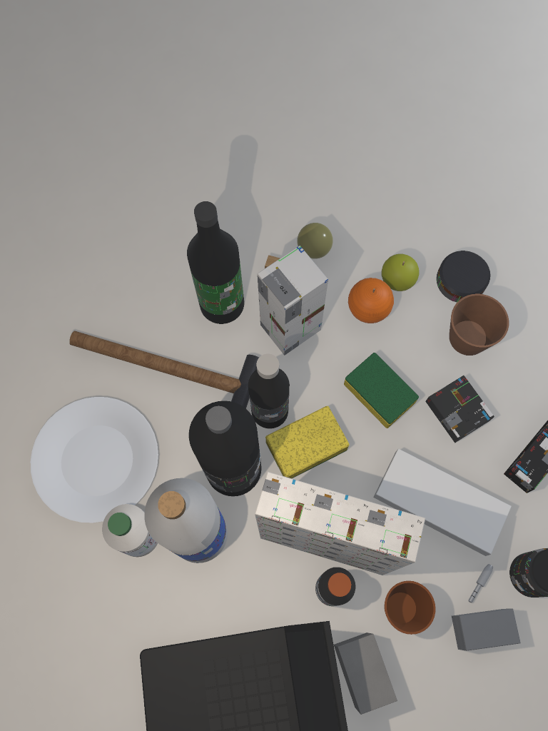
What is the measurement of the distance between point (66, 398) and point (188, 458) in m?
0.227

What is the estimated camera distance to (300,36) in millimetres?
1435

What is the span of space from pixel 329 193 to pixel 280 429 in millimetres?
454

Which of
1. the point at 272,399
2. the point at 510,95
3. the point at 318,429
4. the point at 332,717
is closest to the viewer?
the point at 332,717

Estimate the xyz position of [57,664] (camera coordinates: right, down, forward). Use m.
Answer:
(-0.315, 0.434, 1.071)

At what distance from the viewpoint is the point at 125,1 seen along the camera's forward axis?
1466 millimetres

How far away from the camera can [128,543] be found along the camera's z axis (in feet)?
3.328

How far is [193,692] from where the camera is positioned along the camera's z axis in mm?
1047

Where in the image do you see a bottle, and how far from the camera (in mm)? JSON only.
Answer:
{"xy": [335, 587], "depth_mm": 963}

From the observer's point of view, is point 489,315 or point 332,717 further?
point 489,315

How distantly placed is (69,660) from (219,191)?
0.808 meters

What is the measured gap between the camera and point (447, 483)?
1.120 meters

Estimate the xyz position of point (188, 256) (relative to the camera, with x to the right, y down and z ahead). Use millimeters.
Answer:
(-124, -158, 1069)

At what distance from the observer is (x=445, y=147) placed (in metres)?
1.351

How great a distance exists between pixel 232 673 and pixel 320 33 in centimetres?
116.2

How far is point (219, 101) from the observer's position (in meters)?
1.387

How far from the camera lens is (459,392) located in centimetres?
117.1

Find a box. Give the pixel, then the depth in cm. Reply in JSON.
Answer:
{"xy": [292, 299], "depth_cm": 103.9}

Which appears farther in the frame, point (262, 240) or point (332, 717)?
point (262, 240)
